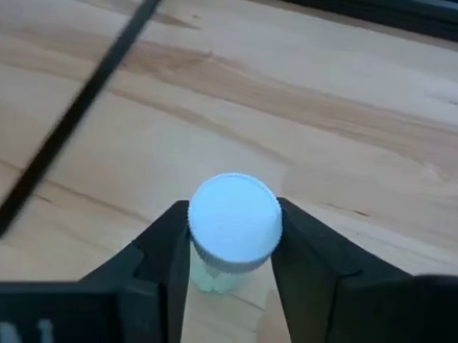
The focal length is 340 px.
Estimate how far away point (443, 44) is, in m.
0.212
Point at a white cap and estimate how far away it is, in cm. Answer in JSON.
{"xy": [235, 214], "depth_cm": 8.9}
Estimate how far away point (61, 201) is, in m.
0.164
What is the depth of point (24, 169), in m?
0.174
